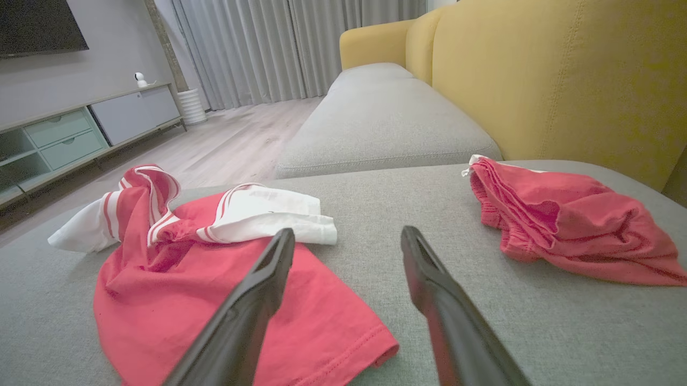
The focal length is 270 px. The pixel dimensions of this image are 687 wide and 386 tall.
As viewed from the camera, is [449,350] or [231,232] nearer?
[449,350]

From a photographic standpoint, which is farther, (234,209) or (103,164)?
(103,164)

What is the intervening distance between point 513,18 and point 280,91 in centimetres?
351.9

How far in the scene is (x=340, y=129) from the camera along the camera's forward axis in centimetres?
72.8

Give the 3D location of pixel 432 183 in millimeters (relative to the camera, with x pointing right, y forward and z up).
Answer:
(128, 383, 46)

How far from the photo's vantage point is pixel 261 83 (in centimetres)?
356.2

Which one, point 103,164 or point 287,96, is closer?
point 103,164

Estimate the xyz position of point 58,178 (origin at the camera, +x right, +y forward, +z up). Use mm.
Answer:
(-2315, 2034, 292)

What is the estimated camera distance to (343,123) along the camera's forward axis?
2.506 ft

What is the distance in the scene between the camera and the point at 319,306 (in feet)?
0.670

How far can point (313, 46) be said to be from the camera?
327.7cm

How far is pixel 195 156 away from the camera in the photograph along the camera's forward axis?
201.5cm

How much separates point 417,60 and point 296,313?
187.6 cm

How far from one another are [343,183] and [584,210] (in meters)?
0.293

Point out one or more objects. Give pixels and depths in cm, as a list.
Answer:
- low cabinet (64, 139): 168.0 cm

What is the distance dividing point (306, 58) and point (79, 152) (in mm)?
2614

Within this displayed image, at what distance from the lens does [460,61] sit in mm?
903

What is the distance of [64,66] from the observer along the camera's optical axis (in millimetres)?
1919
